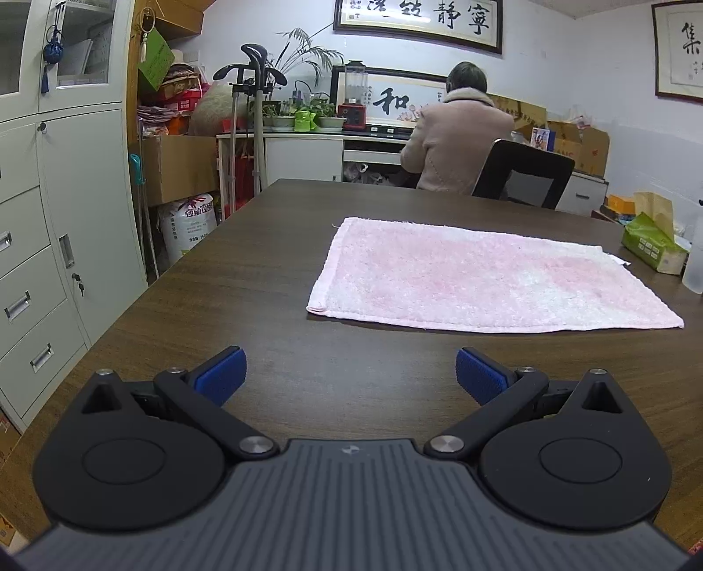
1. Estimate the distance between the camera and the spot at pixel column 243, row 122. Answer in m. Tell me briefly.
1.59m.
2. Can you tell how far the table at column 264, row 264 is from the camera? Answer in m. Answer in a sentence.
I'd estimate 0.35m.
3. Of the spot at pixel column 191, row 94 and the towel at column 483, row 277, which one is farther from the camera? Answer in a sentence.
It would be the spot at pixel column 191, row 94.
